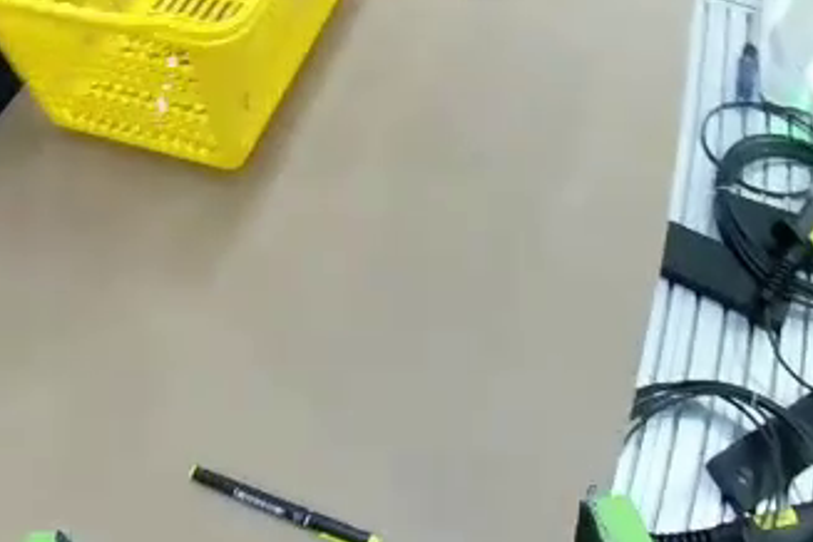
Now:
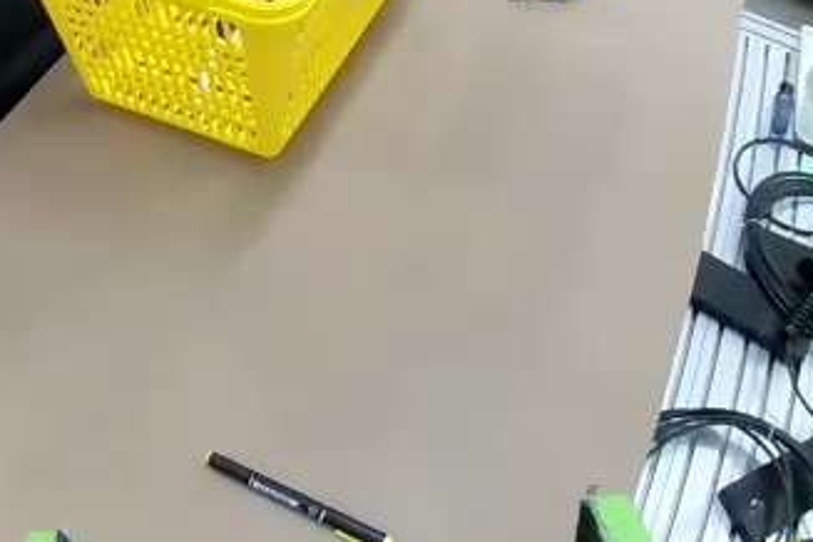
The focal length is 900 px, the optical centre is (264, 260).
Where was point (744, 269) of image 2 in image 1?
[717, 237]
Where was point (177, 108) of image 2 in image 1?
[137, 129]
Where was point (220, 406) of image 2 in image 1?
[200, 421]
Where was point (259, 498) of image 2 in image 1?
[245, 508]
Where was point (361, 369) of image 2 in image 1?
[335, 373]
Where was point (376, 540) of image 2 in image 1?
[362, 540]
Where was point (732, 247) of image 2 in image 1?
[703, 215]
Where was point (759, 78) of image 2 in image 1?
[721, 41]
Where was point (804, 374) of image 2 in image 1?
[785, 338]
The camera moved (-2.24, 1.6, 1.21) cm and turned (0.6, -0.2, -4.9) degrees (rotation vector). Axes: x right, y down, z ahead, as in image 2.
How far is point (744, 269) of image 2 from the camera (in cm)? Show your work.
Match in image 1: (717, 237)
Lens distortion: too large to triangulate
Depth by eye ≈ 83.7 cm
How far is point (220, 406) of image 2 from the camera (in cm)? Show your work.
Match in image 1: (200, 421)
Lens distortion: small
Corrected for the turn = (200, 421) rotated by (-0.6, 0.2, 4.9) degrees = (189, 425)
Disparity in x = 189 − 220 = -31 px
Pixels from centre = 189 − 264 = -75 px
Depth = (focal length × move right − pixels from centre × move ahead) / disparity = (900 × (-2.24) − (-75) × 1.21) / (-31) = (-2016 − (-90.75)) / (-31) = -1925.25 / (-31) = 62.1 cm
